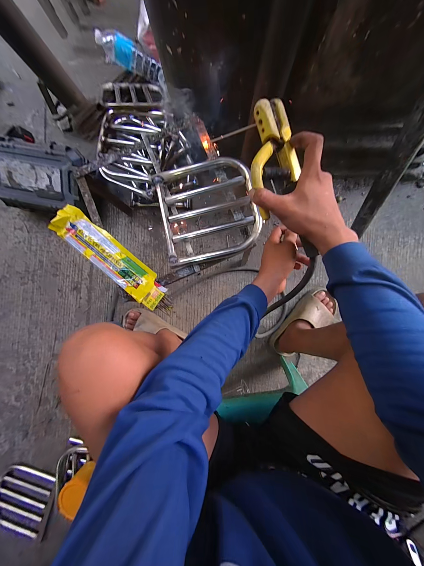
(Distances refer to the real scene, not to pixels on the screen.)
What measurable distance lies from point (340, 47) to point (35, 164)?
3.010 feet

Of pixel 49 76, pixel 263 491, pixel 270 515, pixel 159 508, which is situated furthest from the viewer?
pixel 49 76

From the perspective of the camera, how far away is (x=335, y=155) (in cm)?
69.6

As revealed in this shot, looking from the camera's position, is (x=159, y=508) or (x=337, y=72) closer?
(x=159, y=508)

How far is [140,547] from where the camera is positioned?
0.481ft

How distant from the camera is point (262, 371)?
2.513 feet

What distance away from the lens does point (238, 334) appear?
299 millimetres

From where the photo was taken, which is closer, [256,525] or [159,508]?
[159,508]

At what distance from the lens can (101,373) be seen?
0.822 feet

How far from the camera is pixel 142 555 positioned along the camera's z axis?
0.144 m

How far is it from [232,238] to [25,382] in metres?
1.032

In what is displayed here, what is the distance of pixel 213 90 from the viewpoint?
504mm

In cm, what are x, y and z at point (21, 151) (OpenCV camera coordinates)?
(-63.4, -43.7, 66.3)

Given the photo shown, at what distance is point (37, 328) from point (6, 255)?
338 millimetres

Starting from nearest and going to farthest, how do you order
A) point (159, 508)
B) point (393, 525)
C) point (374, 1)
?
point (159, 508)
point (393, 525)
point (374, 1)

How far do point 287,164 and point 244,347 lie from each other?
0.974 ft

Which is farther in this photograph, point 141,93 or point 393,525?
point 141,93

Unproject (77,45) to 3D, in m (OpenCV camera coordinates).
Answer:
(-0.575, -1.018, 0.852)

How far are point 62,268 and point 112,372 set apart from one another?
2.506 feet

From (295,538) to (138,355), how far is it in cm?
25.8

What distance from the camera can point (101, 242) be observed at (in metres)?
0.494

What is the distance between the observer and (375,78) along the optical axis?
1.639 feet

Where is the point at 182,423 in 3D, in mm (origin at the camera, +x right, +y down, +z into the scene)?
(-33, 158, 223)
